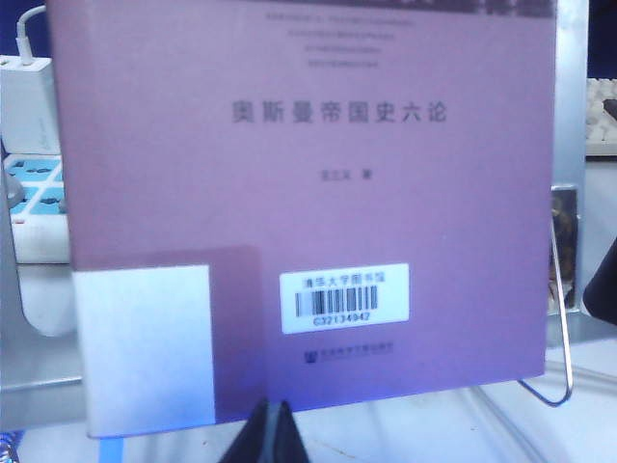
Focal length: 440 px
[request] Could you estimate how far the spot at (449,294) is from the camera?
[reply] approx. 124 mm
[request] From the viewpoint of this shot, is the spot at (532,48) under 150 mm away? (Y/N)
[reply] Y
[request] Where along the depth axis is the spot at (587,376), counting from the camera?
[reply] approx. 258 mm
[request] Roughly how far is the spot at (587,376) from the spot at (413,443) in the actual scene?
[reply] approx. 119 mm
